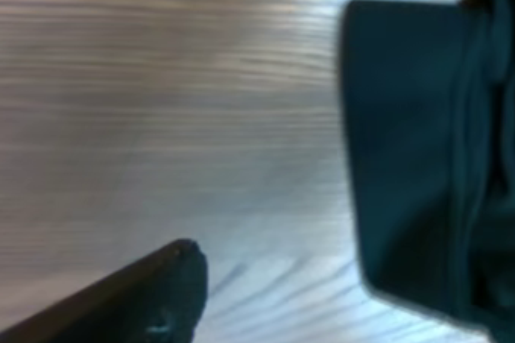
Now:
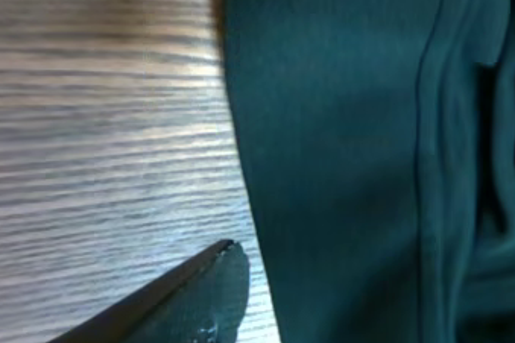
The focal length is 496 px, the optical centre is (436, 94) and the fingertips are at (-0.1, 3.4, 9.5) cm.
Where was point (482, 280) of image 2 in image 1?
[489, 225]
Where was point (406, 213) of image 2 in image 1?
[441, 174]
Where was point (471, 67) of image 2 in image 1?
[487, 83]
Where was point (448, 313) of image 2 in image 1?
[463, 244]
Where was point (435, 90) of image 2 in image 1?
[463, 96]
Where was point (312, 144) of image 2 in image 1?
[385, 125]
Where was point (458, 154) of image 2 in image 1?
[476, 137]
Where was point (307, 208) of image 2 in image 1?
[378, 165]
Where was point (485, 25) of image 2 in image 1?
[495, 58]
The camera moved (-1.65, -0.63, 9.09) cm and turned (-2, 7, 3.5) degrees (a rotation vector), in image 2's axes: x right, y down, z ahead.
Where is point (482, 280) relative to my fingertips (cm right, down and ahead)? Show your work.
Match in image 1: (489, 225)
Lens distortion: small
With the camera's turn undone = (489, 225) rotated by (2, -7, -3.5) degrees = (435, 204)
Shift in y = 204 - 280 = -76 px
Pixels from centre = 204 - 94 = 110 px
Depth = (focal length * move down - pixels from centre * move ahead) / shift = (496 * (-0.63) - 110 * 9.09) / (-76) = (-312.48 - 999.9) / (-76) = -1312.38 / (-76) = 17.3 cm
Right of the camera = (x - centre x) * depth / focal length = (482 - 436) * 17.3 / 496 = 1.6 cm
Down from the camera = (y - centre y) * depth / focal length = (280 - 94) * 17.3 / 496 = 6.5 cm
From the fingertips = (right, down, depth) - fingertips = (1.6, 6.5, 17.3) - (-0.1, 3.4, 9.5) = (1.7, 3.1, 7.8) cm
Between the fingers? no
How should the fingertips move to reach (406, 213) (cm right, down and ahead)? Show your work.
Match in image 1: (441, 174)
Lens distortion: small
With the camera's turn undone = (441, 174) rotated by (2, -7, -3.5) degrees = (385, 158)
Shift in y = 158 - 213 = -55 px
Pixels from centre = 158 - 94 = 64 px
Depth = (focal length * move down - pixels from centre * move ahead) / shift = (496 * (-0.63) - 64 * 9.09) / (-55) = (-312.48 - 581.76) / (-55) = -894.24 / (-55) = 16.3 cm
Right of the camera = (x - centre x) * depth / focal length = (406 - 436) * 16.3 / 496 = -1.0 cm
Down from the camera = (y - centre y) * depth / focal length = (213 - 94) * 16.3 / 496 = 3.9 cm
From the fingertips = (right, down, depth) - fingertips = (-1.0, 3.9, 16.3) - (-0.1, 3.4, 9.5) = (-0.9, 0.5, 6.8) cm
Between the fingers? no
